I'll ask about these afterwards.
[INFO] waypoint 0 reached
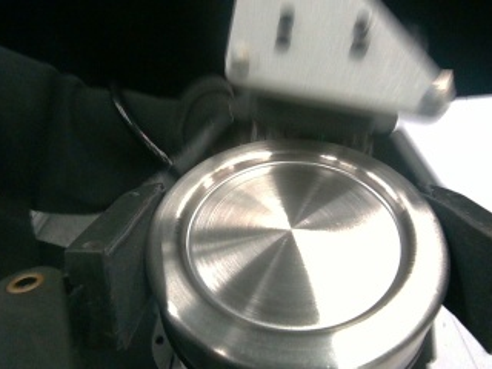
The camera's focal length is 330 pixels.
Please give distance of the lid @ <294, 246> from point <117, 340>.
4.0 centimeters
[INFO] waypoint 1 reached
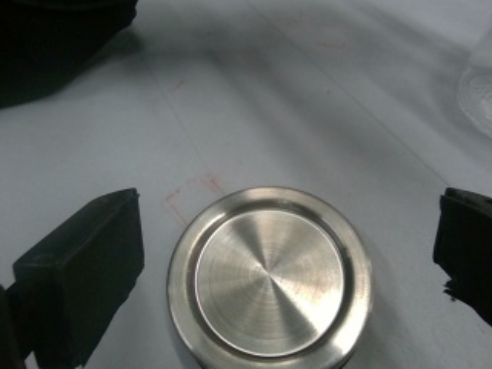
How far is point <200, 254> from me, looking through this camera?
12.2 centimeters
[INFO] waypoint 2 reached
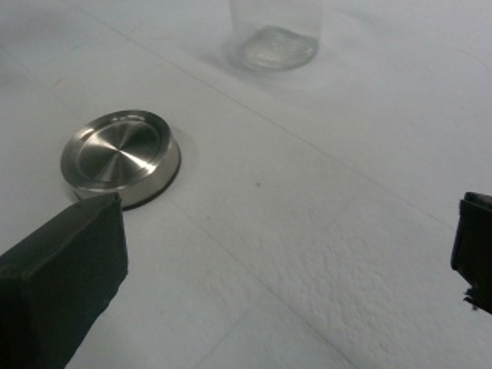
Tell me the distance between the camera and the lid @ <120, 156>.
21.2 centimeters
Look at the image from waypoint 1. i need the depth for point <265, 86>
19.8 centimeters
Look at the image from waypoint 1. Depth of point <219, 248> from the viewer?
12.3 centimeters
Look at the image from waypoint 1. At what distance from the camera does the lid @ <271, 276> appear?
11.6 centimeters
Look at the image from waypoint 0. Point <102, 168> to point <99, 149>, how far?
1.9 centimeters
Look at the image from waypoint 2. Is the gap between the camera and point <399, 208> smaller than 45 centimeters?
yes
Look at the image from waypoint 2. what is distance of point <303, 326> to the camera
15.8 centimeters
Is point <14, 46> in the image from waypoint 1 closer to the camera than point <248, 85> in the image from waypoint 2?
yes
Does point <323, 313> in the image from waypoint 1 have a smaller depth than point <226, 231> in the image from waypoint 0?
no
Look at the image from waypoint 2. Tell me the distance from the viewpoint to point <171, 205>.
20.7 centimeters
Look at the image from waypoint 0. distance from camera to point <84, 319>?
6.4 centimeters
